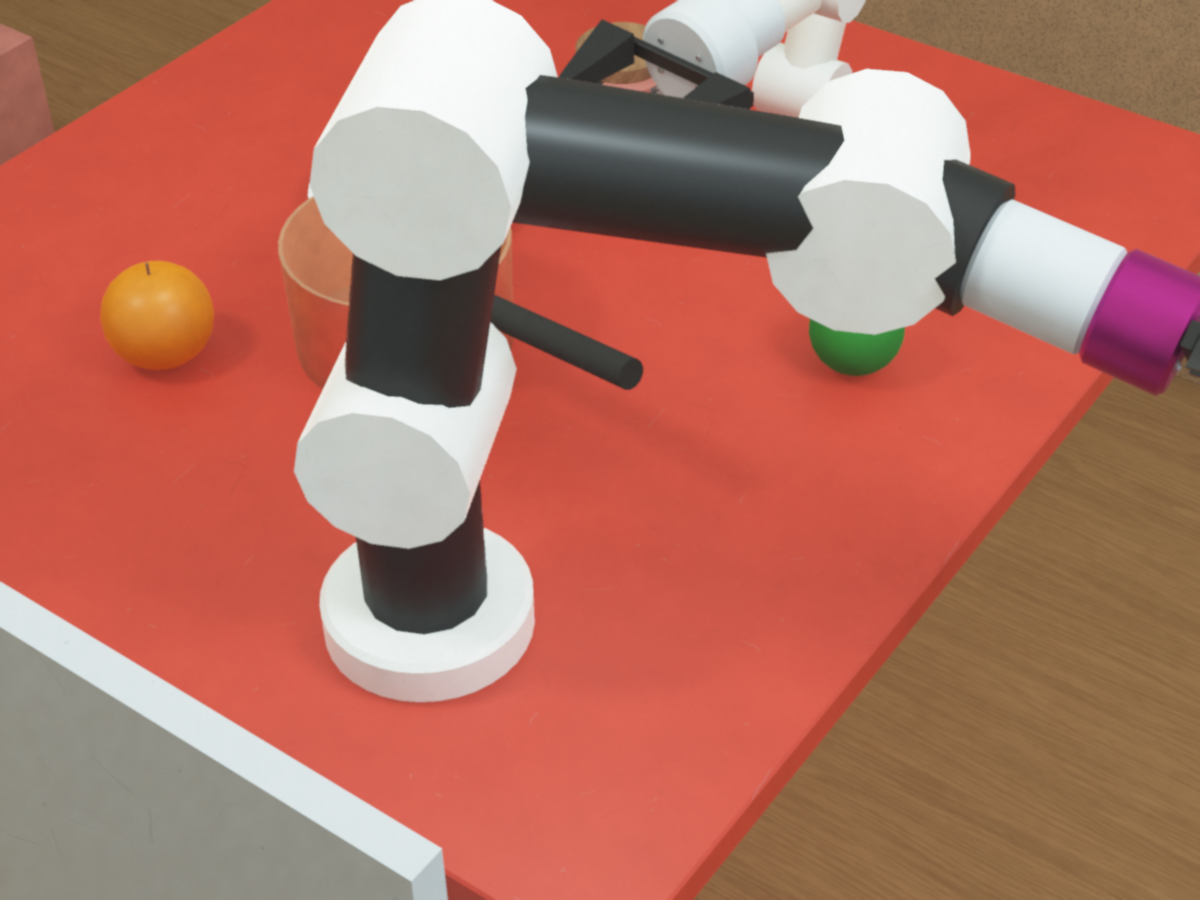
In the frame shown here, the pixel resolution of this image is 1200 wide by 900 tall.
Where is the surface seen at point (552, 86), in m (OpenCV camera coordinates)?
(-0.024, -0.187, 1.016)

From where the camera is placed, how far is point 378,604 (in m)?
1.23

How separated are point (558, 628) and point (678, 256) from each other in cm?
41.2

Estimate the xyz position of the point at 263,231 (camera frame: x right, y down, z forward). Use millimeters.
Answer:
(-274, -178, 1609)

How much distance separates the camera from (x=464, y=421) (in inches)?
43.94

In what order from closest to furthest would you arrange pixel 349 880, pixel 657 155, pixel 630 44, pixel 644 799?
pixel 349 880
pixel 657 155
pixel 644 799
pixel 630 44

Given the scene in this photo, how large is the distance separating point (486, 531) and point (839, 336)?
0.31 meters

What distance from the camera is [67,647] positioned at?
0.91 metres

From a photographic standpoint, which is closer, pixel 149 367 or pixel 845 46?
pixel 149 367

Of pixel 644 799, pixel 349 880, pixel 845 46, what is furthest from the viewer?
pixel 845 46

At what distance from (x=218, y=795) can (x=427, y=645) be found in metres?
0.35

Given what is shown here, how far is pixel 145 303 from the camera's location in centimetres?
142.6

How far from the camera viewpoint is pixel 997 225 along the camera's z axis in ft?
3.49

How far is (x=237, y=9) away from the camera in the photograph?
11.007 feet

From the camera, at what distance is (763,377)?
1462mm

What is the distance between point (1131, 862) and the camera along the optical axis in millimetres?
2029

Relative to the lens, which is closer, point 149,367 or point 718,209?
point 718,209

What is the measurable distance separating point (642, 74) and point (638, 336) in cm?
21.9

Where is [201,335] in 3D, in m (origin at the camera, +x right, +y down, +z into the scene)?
(-0.294, -0.084, 1.453)

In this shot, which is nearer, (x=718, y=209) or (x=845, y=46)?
(x=718, y=209)

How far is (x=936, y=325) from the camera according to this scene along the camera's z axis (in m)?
1.50

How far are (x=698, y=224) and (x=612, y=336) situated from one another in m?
0.46

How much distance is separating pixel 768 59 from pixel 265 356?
1.524 feet
